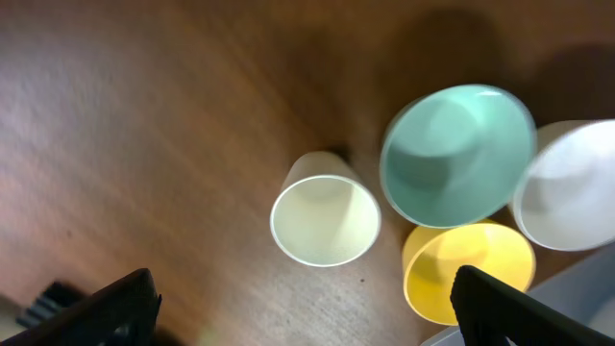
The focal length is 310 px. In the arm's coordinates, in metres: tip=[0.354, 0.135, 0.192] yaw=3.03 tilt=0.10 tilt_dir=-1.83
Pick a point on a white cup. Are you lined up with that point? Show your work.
White cup: pixel (562, 203)
Going straight down, the gripper lands at: (304, 132)
Offset right in the picture ≈ 0.261 m
Offset up in the picture ≈ -0.070 m
Picture right, in the arm's axes = (cos(yaw), sin(yaw)) = (cos(3.03), sin(3.03)) = (-0.994, 0.111)
Picture up, in the arm's axes = (-sin(yaw), cos(yaw)) = (-0.111, -0.994)
Move = offset right · picture right + offset up · picture up = 0.261 · (-0.994, 0.111) + (-0.070) · (-0.111, -0.994) = (-0.252, 0.099) m
New position = tip + move = (0.354, 0.135) + (-0.252, 0.099) = (0.102, 0.234) m
Distance to move = √((-0.252)² + 0.099²) = 0.271 m
Lined up (within 0.02 m)? 0.271 ≥ 0.02, so no
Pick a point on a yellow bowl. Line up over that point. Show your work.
Yellow bowl: pixel (485, 245)
Going straight down, the gripper lands at: (304, 132)
Offset right in the picture ≈ 0.195 m
Offset up in the picture ≈ -0.122 m
Picture right, in the arm's axes = (cos(yaw), sin(yaw)) = (cos(3.03), sin(3.03)) = (-0.994, 0.111)
Picture up, in the arm's axes = (-sin(yaw), cos(yaw)) = (-0.111, -0.994)
Move = offset right · picture right + offset up · picture up = 0.195 · (-0.994, 0.111) + (-0.122) · (-0.111, -0.994) = (-0.180, 0.143) m
New position = tip + move = (0.354, 0.135) + (-0.180, 0.143) = (0.174, 0.278) m
Distance to move = √((-0.180)² + 0.143²) = 0.230 m
Already lined up (within 0.02 m)? 0.230 ≥ 0.02, so no
